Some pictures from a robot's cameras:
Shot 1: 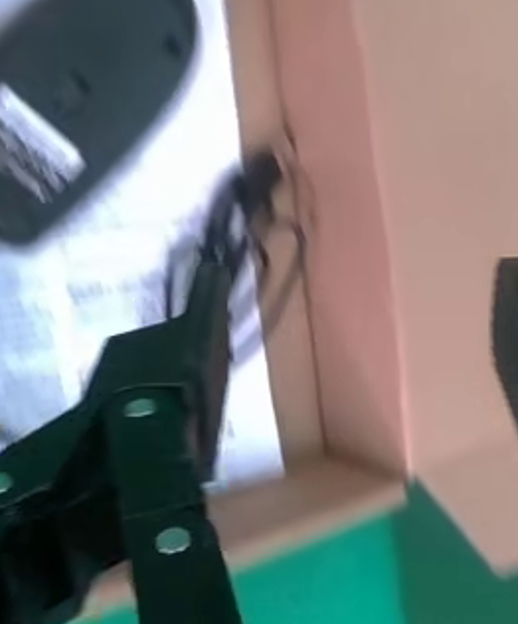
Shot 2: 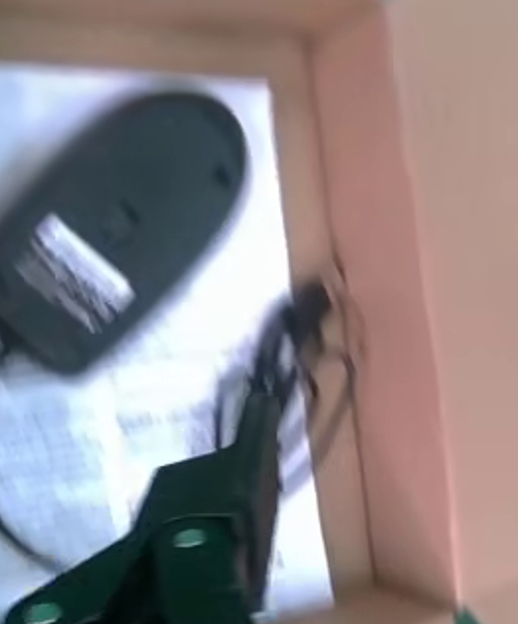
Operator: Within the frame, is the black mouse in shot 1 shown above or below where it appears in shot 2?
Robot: above
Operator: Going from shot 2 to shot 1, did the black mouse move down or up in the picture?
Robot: up
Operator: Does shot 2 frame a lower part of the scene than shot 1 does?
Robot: no
